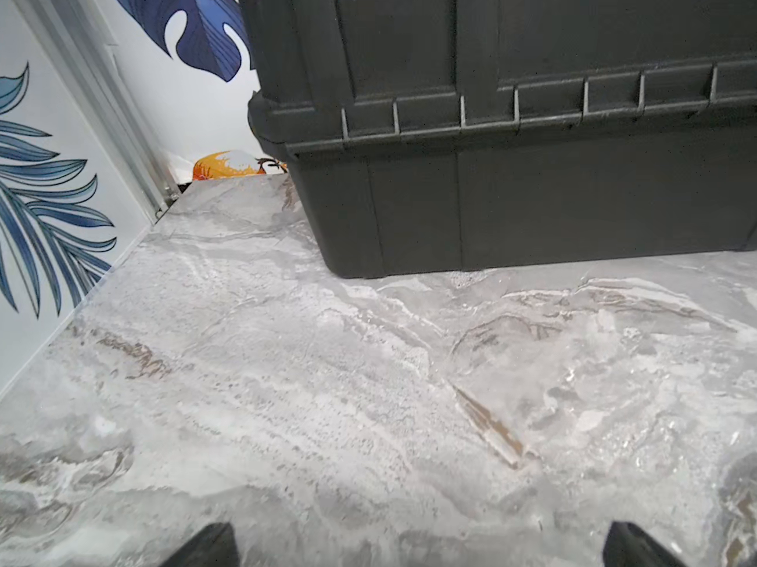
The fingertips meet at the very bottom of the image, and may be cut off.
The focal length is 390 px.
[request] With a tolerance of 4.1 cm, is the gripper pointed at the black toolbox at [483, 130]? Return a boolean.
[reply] false
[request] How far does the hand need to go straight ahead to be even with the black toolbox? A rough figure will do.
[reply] 14 cm
